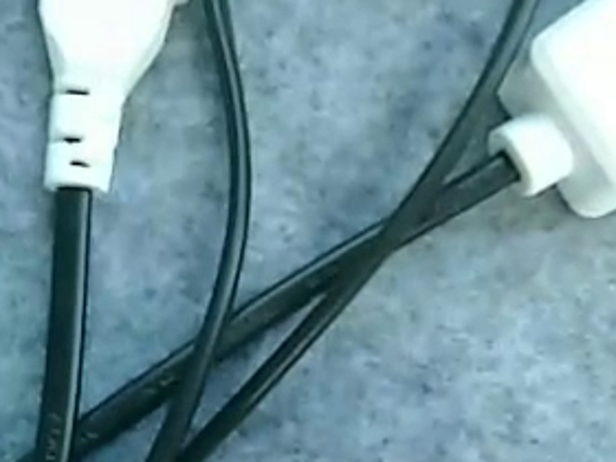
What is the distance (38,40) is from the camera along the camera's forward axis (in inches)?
6.02

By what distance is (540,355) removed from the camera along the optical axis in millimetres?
154

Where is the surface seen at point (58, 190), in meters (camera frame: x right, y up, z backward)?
(-0.036, 0.006, -0.143)

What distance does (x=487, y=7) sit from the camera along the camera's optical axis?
0.170 m

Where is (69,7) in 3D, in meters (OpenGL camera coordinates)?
(-0.035, 0.033, -0.147)

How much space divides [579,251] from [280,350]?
5.1 centimetres

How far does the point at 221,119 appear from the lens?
0.155m

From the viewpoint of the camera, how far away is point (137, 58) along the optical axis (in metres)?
0.147

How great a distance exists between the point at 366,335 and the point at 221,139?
1.47 inches

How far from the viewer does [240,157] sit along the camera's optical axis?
151mm

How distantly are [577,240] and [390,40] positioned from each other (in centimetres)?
4.3

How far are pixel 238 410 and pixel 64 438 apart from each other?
25 mm

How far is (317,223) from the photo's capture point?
153 millimetres

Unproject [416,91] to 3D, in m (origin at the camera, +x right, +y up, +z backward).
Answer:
(0.017, 0.022, -0.163)

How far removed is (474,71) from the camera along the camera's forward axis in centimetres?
16.6

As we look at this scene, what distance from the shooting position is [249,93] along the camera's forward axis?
6.19 inches

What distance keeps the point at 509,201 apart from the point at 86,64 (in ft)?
0.222

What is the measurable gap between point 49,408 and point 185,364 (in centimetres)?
2.0
